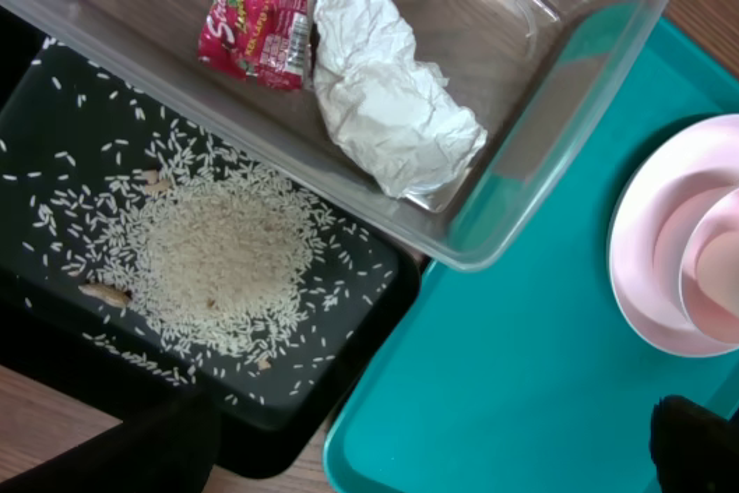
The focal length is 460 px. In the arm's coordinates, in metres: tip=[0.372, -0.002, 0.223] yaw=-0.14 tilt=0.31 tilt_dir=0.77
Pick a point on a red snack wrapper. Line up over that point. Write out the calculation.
Red snack wrapper: pixel (254, 37)
Where the gripper would land: (373, 232)
Gap right in the image: about -0.066 m
Gap up in the image: about 0.118 m
Image right, in the arm's axes = (cos(yaw), sin(yaw)) = (cos(-0.14), sin(-0.14)) = (0.990, -0.140)
Image up, in the arm's axes = (-sin(yaw), cos(yaw)) = (0.140, 0.990)
Move = gap right * image right + gap up * image up = -0.066 * (0.990, -0.140) + 0.118 * (0.140, 0.990) = (-0.049, 0.126) m
Goal = tip + move = (0.372, -0.002) + (-0.049, 0.126) = (0.323, 0.124) m
Distance to move = sqrt((-0.049)^2 + 0.126^2) = 0.135 m
Lined up to begin with (within 0.02 m)? 0.135 >= 0.02, so no
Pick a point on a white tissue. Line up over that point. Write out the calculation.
White tissue: pixel (412, 137)
Where the gripper would land: (373, 232)
Gap right in the image: about 0.021 m
Gap up in the image: about 0.061 m
Image right, in the arm's axes = (cos(yaw), sin(yaw)) = (cos(-0.14), sin(-0.14)) = (0.990, -0.140)
Image up, in the arm's axes = (-sin(yaw), cos(yaw)) = (0.140, 0.990)
Move = gap right * image right + gap up * image up = 0.021 * (0.990, -0.140) + 0.061 * (0.140, 0.990) = (0.029, 0.057) m
Goal = tip + move = (0.372, -0.002) + (0.029, 0.057) = (0.401, 0.055) m
Distance to move = sqrt(0.029^2 + 0.057^2) = 0.064 m
Lined up to begin with (within 0.02 m)? 0.064 >= 0.02, so no
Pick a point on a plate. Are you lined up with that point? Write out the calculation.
Plate: pixel (738, 148)
Where the gripper would land: (373, 232)
Gap right in the image: about 0.264 m
Gap up in the image: about 0.059 m
Image right, in the arm's axes = (cos(yaw), sin(yaw)) = (cos(-0.14), sin(-0.14)) = (0.990, -0.140)
Image up, in the arm's axes = (-sin(yaw), cos(yaw)) = (0.140, 0.990)
Move = gap right * image right + gap up * image up = 0.264 * (0.990, -0.140) + 0.059 * (0.140, 0.990) = (0.270, 0.021) m
Goal = tip + move = (0.372, -0.002) + (0.270, 0.021) = (0.642, 0.019) m
Distance to move = sqrt(0.270^2 + 0.021^2) = 0.271 m
Lined up (within 0.02 m)? 0.271 >= 0.02, so no
